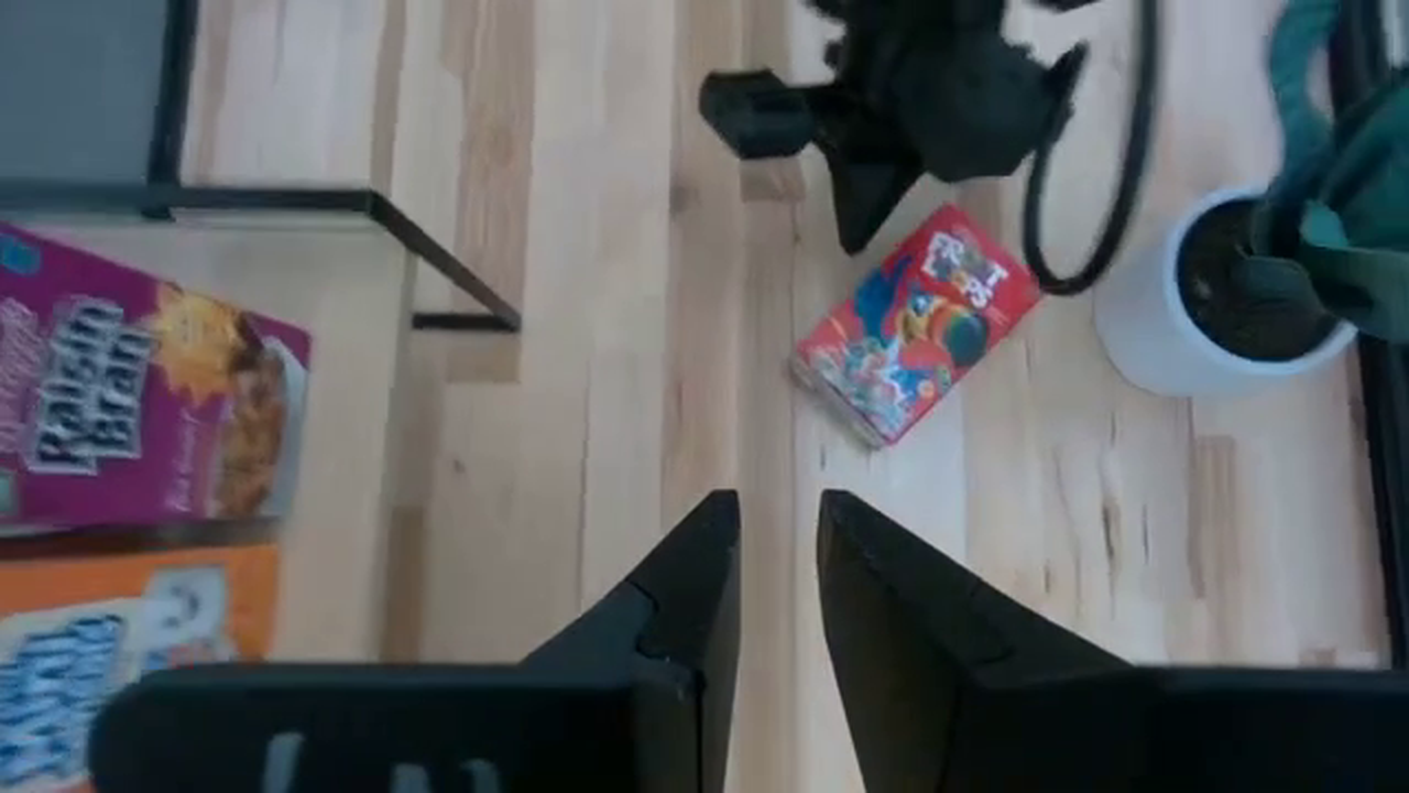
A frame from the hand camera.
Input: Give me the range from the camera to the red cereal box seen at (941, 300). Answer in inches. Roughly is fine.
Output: Approximately 15 in.
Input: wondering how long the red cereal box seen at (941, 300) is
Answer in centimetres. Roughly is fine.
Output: It's 13 cm long.
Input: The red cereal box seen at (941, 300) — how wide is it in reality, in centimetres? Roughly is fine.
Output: It measures about 7 cm.
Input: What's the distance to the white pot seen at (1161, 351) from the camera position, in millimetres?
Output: About 374 mm.
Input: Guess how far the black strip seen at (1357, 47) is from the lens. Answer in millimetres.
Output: 433 mm.
